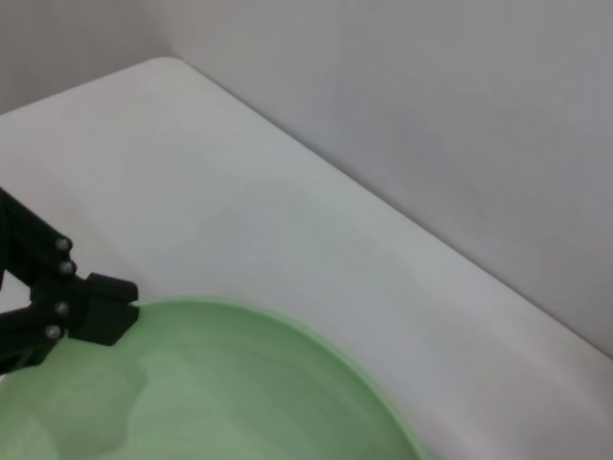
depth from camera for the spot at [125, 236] About 0.419 m
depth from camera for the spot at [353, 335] About 0.374 m
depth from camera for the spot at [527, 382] About 0.357 m
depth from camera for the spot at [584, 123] About 0.313 m
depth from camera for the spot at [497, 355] About 0.369 m
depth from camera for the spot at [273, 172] About 0.478 m
